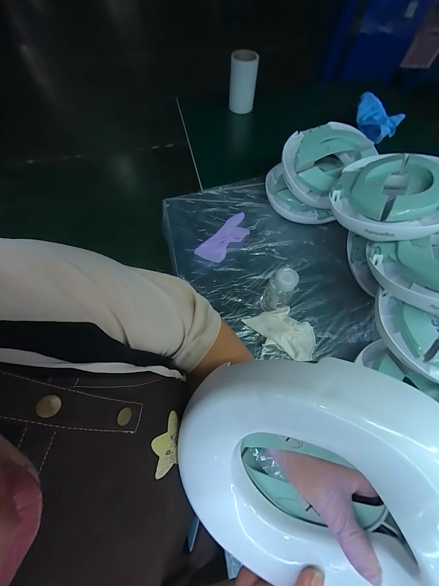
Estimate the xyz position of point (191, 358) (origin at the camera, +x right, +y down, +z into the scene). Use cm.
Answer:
(-4.1, 9.6, 33.4)

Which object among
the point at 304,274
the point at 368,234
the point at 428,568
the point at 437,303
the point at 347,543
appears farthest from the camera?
the point at 304,274

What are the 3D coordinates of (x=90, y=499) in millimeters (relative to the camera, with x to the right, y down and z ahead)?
(-109, 174, 192)

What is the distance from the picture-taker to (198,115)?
984 mm

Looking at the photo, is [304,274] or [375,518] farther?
[304,274]

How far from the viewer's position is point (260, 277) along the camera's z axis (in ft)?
2.013

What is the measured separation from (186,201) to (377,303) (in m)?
0.589

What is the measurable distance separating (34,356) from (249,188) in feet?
2.430

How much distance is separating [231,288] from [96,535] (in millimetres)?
479

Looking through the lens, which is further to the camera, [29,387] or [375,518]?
[375,518]

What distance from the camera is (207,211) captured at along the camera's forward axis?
712 millimetres

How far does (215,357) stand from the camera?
333 mm

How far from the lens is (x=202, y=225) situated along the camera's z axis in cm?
68.9

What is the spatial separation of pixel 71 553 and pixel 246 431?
0.169 m

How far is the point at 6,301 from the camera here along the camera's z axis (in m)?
0.159

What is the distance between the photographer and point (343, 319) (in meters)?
0.563

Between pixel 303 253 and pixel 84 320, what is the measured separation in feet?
1.936

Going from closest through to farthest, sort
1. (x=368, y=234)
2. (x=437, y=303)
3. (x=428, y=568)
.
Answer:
1. (x=428, y=568)
2. (x=437, y=303)
3. (x=368, y=234)

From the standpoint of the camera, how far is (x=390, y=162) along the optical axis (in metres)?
0.519

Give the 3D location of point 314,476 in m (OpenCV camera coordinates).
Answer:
(0.092, 0.178, 0.221)

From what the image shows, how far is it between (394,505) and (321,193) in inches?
25.00

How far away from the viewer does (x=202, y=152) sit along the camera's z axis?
1219mm

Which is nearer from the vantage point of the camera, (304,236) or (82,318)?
(82,318)
